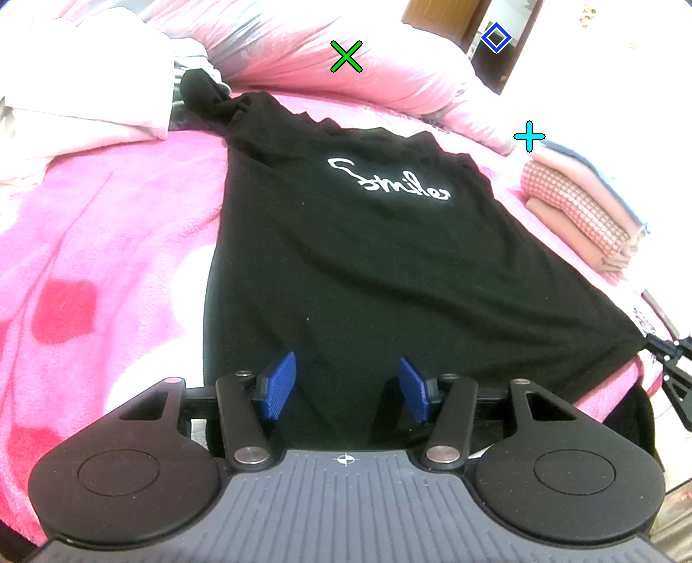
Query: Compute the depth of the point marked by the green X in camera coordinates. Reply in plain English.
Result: The depth is 21.8 inches.
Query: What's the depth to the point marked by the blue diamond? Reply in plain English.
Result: I'd estimate 72.2 inches.
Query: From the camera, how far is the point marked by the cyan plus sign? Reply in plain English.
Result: The point marked by the cyan plus sign sits about 62.8 inches away.
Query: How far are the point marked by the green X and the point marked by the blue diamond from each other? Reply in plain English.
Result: About 90.2 inches, straight-line.
